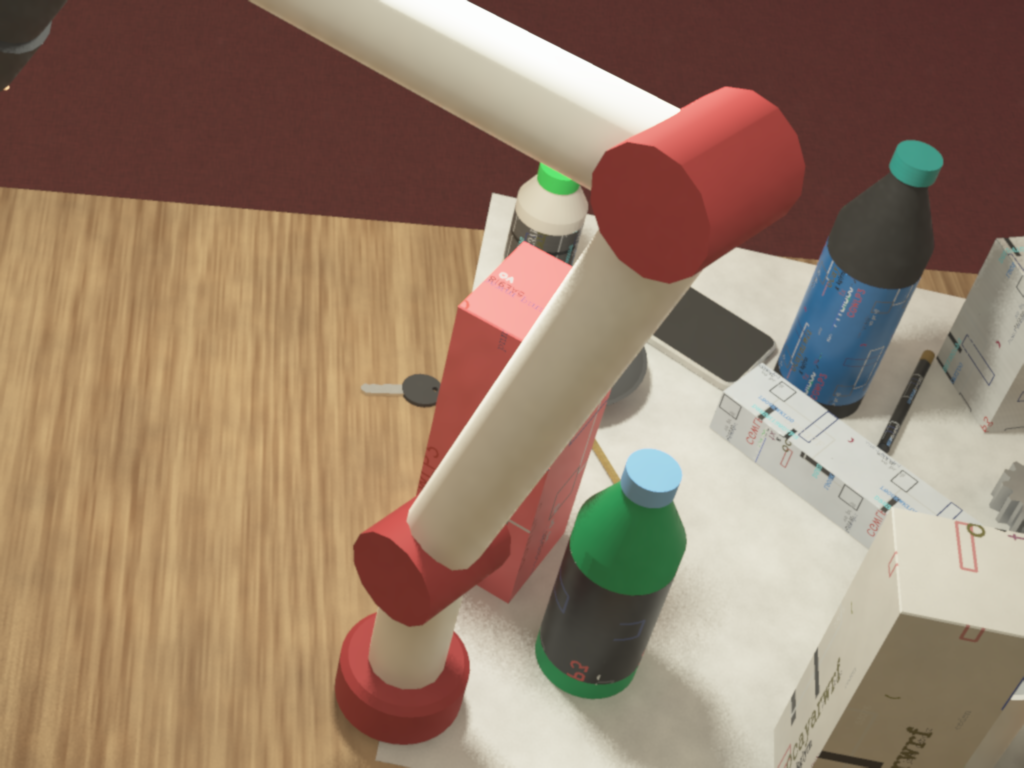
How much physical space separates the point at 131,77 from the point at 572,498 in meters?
1.828

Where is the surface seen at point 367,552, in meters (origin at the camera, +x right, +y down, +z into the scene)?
(-0.072, 0.084, 0.849)

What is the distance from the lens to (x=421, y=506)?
82.2cm

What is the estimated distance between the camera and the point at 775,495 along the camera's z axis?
111.5 cm

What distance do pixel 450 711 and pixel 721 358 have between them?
37.5cm

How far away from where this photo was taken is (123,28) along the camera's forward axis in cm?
273.7

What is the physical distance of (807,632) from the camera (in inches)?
40.89

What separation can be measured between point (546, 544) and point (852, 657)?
0.755 feet

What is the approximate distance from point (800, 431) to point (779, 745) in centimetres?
23.1

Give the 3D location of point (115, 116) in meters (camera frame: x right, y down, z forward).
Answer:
(-0.602, -0.406, 2.577)

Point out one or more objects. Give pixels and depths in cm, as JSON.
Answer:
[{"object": "key", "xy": [410, 390], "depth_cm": 111.6}]

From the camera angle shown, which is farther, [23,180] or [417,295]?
[23,180]

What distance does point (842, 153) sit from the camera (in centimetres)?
286.6

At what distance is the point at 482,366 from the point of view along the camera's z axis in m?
0.907

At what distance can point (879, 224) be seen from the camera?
1069 millimetres

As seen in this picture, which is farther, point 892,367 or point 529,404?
point 892,367

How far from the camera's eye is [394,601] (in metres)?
0.852
